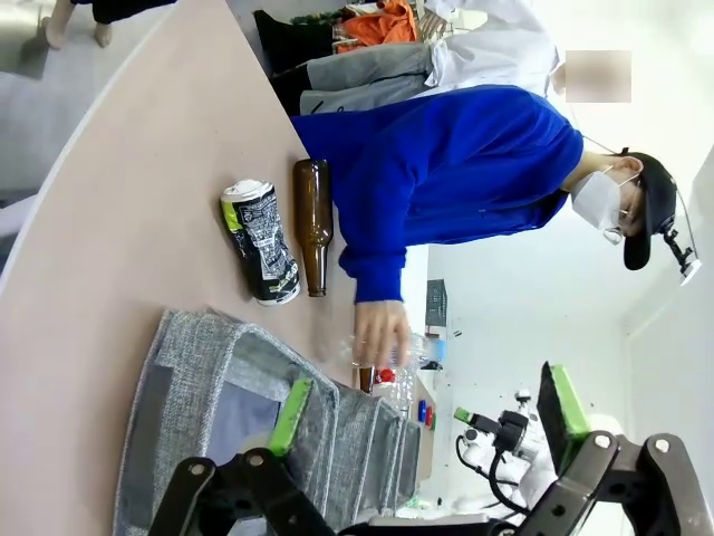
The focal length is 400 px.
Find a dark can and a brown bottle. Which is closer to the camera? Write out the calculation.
Dark can: at (249, 203), depth ≈ 38.1 cm
Brown bottle: at (310, 173), depth ≈ 53.9 cm
Comparison: 38.1 < 53.9
Closer: dark can
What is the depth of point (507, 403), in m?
3.281
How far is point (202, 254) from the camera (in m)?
0.373
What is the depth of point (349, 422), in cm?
55.1
